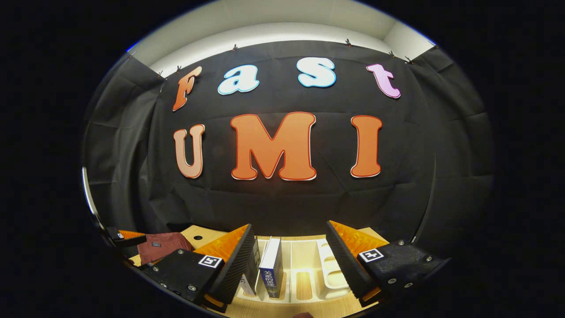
> how far the surface at x=316, y=92 from the surface at x=271, y=177
Use cm. Number only.
46.0
> how far the surface at x=239, y=73 from the surface at x=224, y=128
Use cm. Number only.
35.5
> how far the surface at x=360, y=129 from the surface at x=165, y=141
Use cm. Number only.
106.3
> How far from the camera would you say the surface at x=301, y=85 is, in cm? Number only.
54.4
